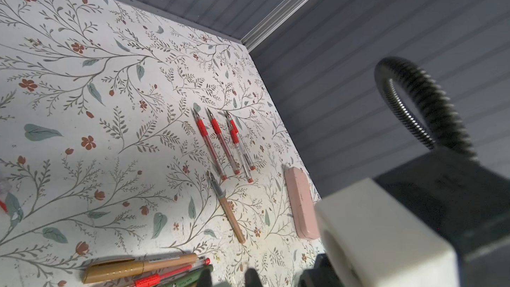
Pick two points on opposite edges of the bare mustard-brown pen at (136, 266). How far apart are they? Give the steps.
True size ≈ 13.3 cm
Edge pixels: (84, 274), (197, 258)
Size in pixels = sqrt((197 - 84)^2 + (274 - 258)^2) = 114 px
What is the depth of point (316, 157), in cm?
79.0
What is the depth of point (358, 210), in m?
0.07
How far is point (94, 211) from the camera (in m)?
0.25
